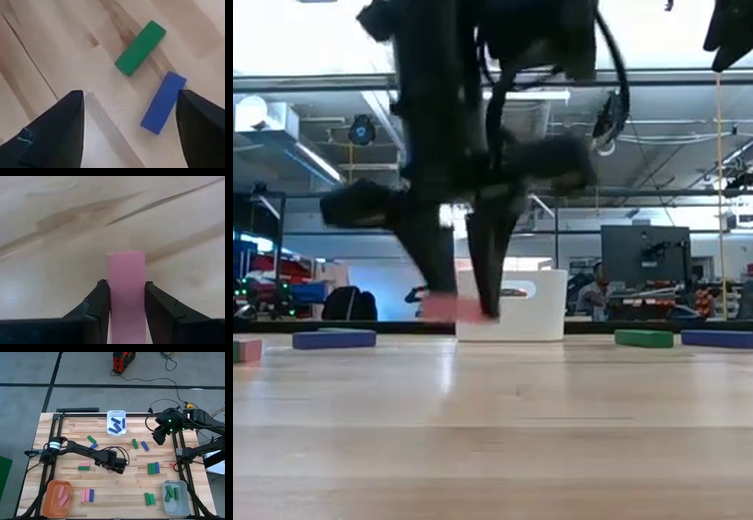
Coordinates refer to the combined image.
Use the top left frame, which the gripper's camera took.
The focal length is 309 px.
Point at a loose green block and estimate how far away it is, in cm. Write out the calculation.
Location: (140, 48)
Edges: (121, 71), (159, 25)
Apparent span = √((159 − 121)² + (71 − 25)²) = 60 px
True span ≈ 7.5 cm
Distance = focal length × true span / apparent span = 309 × 7.5 / 60 = 38.6 cm
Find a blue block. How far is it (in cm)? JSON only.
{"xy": [163, 102], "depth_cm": 36.7}
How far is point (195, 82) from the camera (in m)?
0.38
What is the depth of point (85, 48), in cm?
40.8
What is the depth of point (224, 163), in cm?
7.4
